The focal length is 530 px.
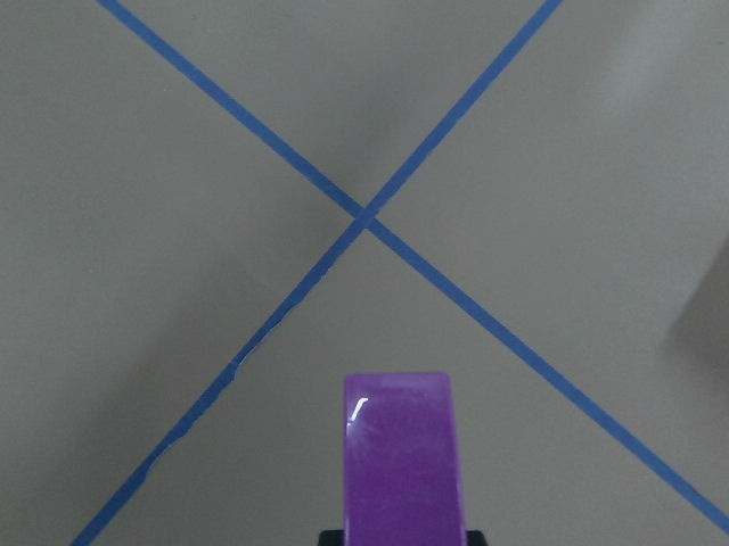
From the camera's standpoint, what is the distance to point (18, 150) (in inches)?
14.80

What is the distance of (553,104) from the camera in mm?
395

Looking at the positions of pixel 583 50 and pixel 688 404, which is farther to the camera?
pixel 583 50

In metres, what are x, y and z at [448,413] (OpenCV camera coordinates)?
(0.024, 0.039, 0.150)

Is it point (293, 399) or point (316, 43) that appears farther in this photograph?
point (316, 43)

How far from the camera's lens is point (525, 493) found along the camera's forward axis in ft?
1.198

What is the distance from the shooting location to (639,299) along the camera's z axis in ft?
1.254

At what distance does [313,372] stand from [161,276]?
12.6cm

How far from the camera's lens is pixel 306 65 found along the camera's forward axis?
39.0cm

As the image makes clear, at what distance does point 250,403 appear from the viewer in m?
0.364

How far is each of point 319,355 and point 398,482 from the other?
0.229 m

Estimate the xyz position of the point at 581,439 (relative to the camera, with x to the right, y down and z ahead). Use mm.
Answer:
(151, 115, 370)

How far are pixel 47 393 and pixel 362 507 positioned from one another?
1.007 ft

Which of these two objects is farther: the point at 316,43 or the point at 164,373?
the point at 316,43

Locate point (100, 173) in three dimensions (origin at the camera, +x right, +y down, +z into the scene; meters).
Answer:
(-0.188, -0.073, 0.376)

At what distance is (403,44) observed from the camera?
0.395 meters

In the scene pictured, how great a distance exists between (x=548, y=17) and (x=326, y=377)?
317mm

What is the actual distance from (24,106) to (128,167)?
3.48 inches

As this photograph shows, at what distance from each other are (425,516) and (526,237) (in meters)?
0.279

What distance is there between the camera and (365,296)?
1.230 ft

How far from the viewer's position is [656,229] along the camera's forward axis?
38.8cm
